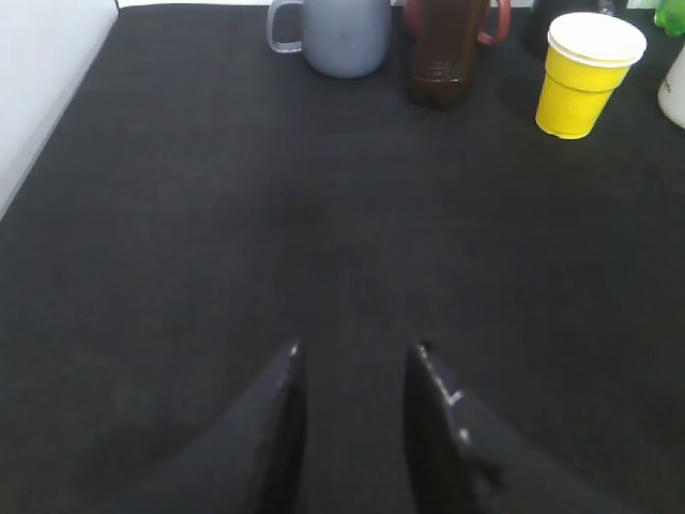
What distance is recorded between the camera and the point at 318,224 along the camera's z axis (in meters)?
0.384

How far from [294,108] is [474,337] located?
0.272 m

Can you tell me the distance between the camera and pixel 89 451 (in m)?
0.276

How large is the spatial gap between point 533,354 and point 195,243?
23.4 centimetres

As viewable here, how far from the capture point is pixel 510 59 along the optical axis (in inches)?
21.34

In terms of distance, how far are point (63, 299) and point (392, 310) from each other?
21.0cm

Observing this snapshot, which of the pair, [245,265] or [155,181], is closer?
[245,265]

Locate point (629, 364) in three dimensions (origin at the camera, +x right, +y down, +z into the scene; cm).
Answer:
(16.8, 7.3, 31.1)

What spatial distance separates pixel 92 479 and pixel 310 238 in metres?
0.193

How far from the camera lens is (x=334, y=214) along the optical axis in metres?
0.391

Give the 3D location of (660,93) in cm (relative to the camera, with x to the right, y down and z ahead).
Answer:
(29.4, -13.5, 49.0)

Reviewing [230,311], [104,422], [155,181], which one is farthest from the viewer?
[155,181]

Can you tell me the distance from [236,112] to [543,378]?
0.336 meters

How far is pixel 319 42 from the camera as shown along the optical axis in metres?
0.491

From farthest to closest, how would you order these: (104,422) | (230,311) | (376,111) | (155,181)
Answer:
(376,111) → (155,181) → (230,311) → (104,422)

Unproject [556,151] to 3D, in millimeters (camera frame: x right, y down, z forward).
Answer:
(179, -74, 444)

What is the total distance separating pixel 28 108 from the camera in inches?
18.34

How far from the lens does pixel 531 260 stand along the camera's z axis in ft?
1.189

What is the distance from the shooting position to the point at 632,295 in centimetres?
34.4

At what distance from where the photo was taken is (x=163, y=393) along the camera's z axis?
11.68 inches

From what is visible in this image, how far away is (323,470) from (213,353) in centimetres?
9.4

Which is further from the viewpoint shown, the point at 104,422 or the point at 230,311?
the point at 230,311
